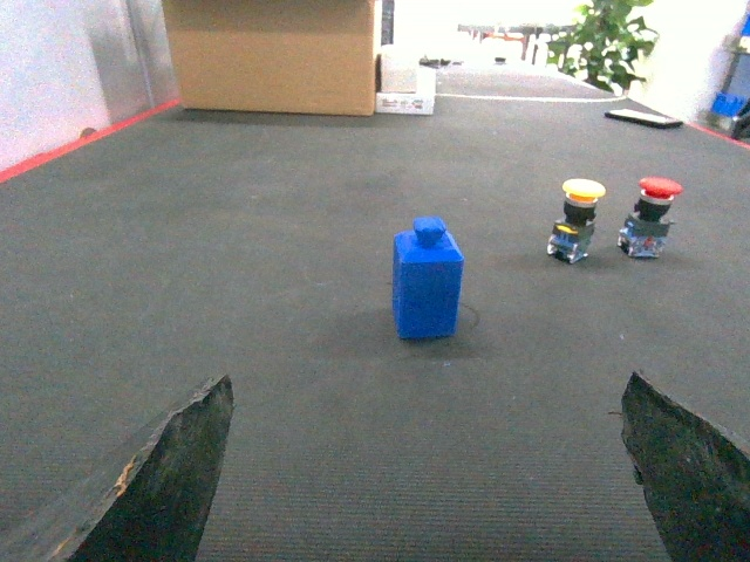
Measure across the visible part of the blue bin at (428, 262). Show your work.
Real size ~ 9.4 cm
Opposite edges: (428, 217), (428, 337)
Size in the image = 337 - 217 = 120 px
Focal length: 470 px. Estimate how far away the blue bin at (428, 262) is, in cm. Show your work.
Distance from the camera = focal length * real size / size in the image = 470 * 9.4 / 120 = 36.8 cm
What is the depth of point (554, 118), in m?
1.168
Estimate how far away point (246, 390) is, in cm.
32.5
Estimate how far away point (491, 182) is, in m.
0.721
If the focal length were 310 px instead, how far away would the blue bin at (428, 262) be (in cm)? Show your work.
Distance from the camera = focal length * real size / size in the image = 310 * 9.4 / 120 = 24.3 cm
